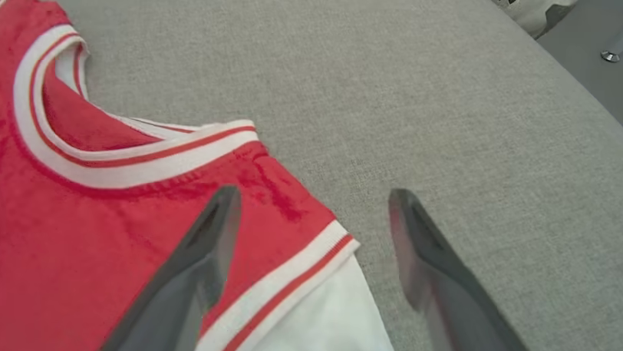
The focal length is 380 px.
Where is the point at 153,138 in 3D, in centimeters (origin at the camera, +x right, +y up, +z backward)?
(-8.0, 1.9, -18.7)

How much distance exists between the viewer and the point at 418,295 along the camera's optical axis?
0.084m

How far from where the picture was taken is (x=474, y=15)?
297mm

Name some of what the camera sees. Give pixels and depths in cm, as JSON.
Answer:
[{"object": "collar", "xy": [117, 169], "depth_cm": 18.0}]

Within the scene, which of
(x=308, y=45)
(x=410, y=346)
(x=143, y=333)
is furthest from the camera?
(x=308, y=45)

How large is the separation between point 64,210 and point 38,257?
24mm

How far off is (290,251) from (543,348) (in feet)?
0.362

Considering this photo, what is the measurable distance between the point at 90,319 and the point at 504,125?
0.233m

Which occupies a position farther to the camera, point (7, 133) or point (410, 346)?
point (7, 133)

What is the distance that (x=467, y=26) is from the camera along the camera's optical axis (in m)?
0.286

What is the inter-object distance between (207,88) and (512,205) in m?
0.181

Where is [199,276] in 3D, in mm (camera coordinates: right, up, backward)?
(-24, -21, -79)

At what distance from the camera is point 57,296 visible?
15.4cm

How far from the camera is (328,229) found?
174 mm

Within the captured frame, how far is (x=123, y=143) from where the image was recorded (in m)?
0.181

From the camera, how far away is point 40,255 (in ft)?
0.533

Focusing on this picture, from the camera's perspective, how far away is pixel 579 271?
6.85 inches

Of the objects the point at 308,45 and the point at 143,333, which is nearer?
the point at 143,333
